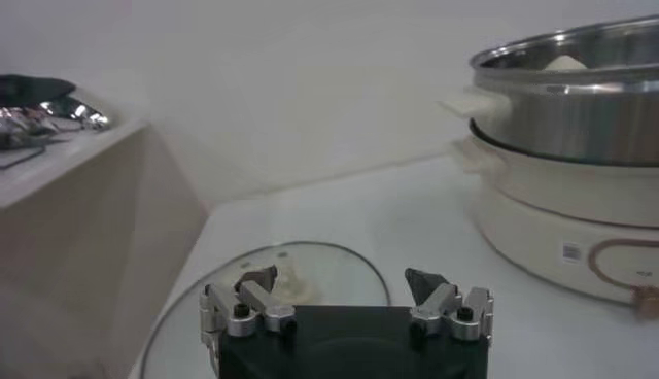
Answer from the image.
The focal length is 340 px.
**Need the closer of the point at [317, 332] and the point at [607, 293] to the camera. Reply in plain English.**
Looking at the point at [317, 332] and the point at [607, 293], the camera sits closer to the point at [317, 332].

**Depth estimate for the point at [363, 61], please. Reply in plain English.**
The estimated depth of the point at [363, 61] from the camera is 0.616 m.

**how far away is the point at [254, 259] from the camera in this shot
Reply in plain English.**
The point at [254, 259] appears at a camera distance of 0.486 m.

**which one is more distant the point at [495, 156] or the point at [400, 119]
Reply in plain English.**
Comparing the point at [400, 119] and the point at [495, 156], the more distant object is the point at [400, 119].

